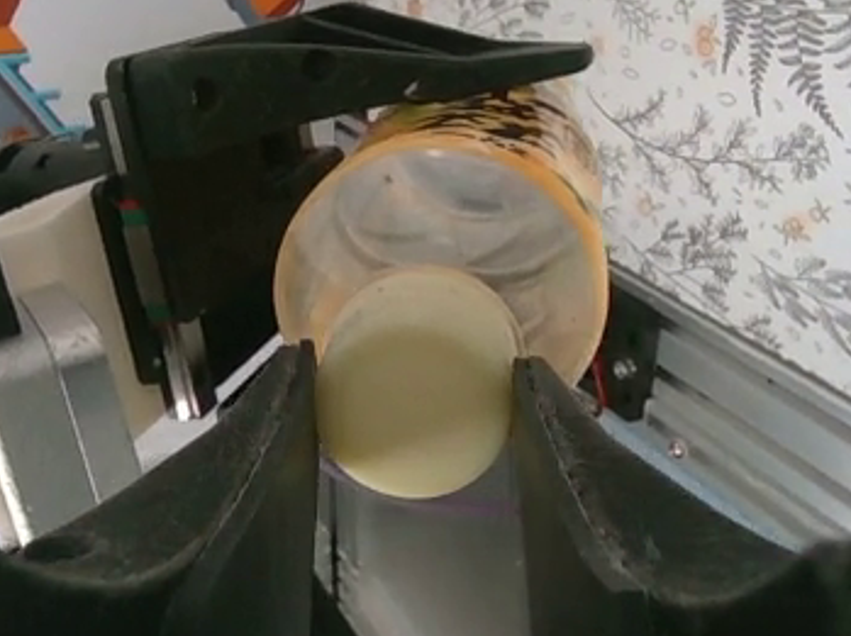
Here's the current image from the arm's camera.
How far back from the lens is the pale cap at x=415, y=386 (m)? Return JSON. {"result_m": 0.141}
